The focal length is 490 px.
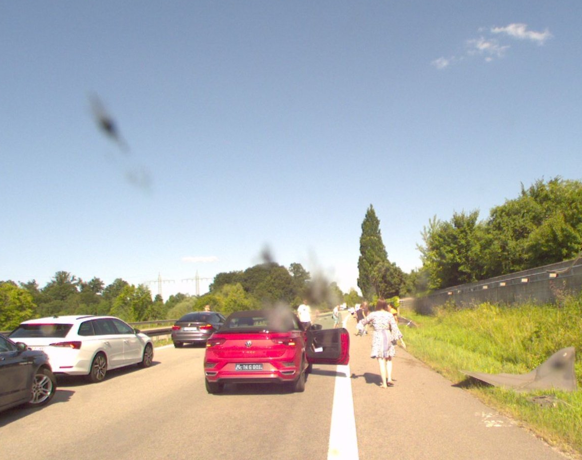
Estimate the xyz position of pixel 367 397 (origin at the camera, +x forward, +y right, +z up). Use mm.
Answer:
(7735, 1307, -2754)

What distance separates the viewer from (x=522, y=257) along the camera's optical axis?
772 inches

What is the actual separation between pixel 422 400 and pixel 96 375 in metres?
6.93

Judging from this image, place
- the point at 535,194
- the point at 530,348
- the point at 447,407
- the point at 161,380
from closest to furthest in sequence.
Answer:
1. the point at 447,407
2. the point at 161,380
3. the point at 530,348
4. the point at 535,194

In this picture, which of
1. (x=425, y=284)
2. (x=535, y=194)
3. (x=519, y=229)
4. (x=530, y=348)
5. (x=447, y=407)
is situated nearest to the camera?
(x=447, y=407)

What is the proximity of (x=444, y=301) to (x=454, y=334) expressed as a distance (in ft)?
45.6

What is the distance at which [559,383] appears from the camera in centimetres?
868

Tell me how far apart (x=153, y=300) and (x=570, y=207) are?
226ft

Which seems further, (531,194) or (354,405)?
(531,194)

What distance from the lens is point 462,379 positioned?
30.1ft

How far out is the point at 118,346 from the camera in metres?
11.8

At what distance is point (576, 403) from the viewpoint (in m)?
5.99

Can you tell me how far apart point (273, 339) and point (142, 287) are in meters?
70.5

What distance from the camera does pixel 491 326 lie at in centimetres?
1660

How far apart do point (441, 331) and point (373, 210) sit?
44.4 metres

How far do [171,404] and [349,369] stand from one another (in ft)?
17.0

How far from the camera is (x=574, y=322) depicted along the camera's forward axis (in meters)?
12.0

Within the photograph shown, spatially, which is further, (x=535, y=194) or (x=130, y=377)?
(x=535, y=194)

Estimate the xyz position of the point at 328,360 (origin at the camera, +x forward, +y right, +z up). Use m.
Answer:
(10.49, 0.88, -2.85)

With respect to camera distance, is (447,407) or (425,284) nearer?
(447,407)

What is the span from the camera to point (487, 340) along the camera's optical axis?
15801 millimetres

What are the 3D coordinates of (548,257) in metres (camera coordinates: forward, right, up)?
(18.76, 10.46, -1.05)

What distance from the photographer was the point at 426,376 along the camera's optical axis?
999cm
